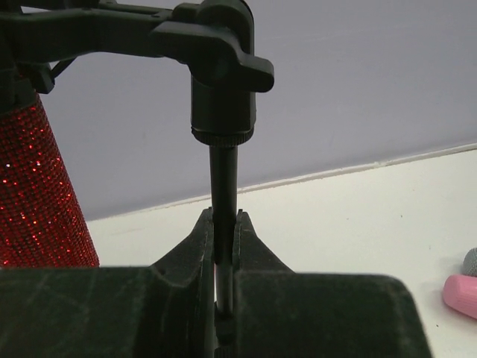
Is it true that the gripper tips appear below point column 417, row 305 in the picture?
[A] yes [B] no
B
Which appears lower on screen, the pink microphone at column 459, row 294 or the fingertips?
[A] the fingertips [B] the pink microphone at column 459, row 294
B
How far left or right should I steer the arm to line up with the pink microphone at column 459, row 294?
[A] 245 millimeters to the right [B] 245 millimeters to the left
A
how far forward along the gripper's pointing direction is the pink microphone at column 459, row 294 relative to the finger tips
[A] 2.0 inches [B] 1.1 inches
B
